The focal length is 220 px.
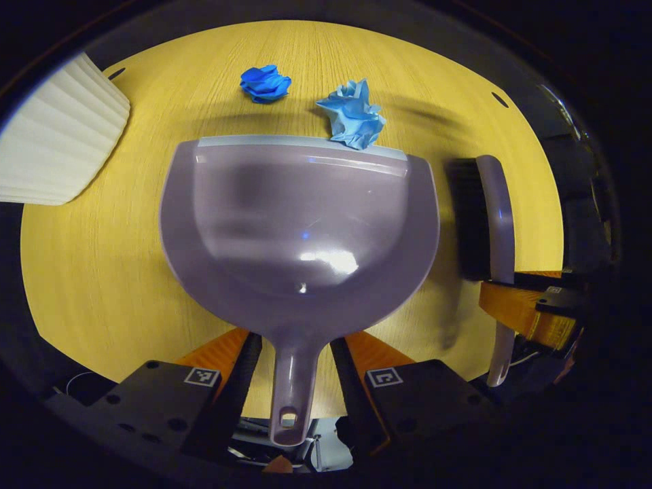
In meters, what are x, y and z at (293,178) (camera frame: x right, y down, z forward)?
(-0.027, -0.064, 0.177)

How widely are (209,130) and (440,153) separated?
256mm

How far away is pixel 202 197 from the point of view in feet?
0.54

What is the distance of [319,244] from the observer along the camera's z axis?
181 millimetres

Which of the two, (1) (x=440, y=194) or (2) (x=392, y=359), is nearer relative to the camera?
(2) (x=392, y=359)

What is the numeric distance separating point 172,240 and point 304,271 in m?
0.11

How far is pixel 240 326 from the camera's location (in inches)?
4.81

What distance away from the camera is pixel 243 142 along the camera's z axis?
165 millimetres

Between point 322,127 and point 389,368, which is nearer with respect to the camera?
point 389,368

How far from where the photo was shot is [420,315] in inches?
8.31

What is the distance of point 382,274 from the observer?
167 millimetres

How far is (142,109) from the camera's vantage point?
13.9cm

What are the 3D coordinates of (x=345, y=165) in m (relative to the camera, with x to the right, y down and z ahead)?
(0.019, -0.079, 0.180)

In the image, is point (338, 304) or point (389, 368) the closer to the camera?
point (389, 368)

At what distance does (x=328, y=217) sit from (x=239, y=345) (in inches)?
5.18

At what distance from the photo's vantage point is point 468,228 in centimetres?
21.1

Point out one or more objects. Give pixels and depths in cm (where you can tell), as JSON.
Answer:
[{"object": "wooden desktop", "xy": [83, 272]}, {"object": "darker blue wad", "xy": [265, 83]}, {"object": "white ribbed garbage bin", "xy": [53, 139]}, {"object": "pale blue paper wad", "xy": [354, 114]}, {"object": "dustpan", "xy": [301, 217], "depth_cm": 18.1}]

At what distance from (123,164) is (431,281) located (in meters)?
0.37
